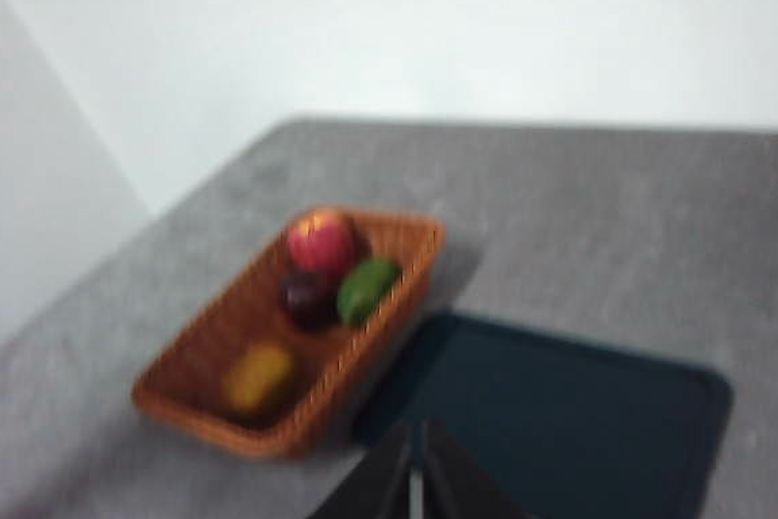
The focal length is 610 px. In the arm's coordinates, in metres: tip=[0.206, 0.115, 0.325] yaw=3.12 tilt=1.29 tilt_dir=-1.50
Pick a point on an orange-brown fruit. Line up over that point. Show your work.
Orange-brown fruit: at (257, 375)
Going straight down, the gripper lands: below the picture
Offset right in the picture ≈ -0.211 m
Offset up in the picture ≈ 0.291 m
Picture right, in the arm's axes = (cos(yaw), sin(yaw)) = (cos(3.12), sin(3.12)) = (-1.000, 0.022)
Picture up, in the arm's axes = (-sin(yaw), cos(yaw)) = (-0.022, -1.000)
Move = offset right × picture right + offset up × picture up = -0.211 × (-1.000, 0.022) + 0.291 × (-0.022, -1.000) = (0.205, -0.296) m
Goal = tip + move = (0.206, 0.115) + (0.205, -0.296) = (0.411, -0.181) m
Length of the move = √(0.205² + (-0.296)²) = 0.360 m
Already lined up (within 0.02 m)? 0.360 ≥ 0.02, so no
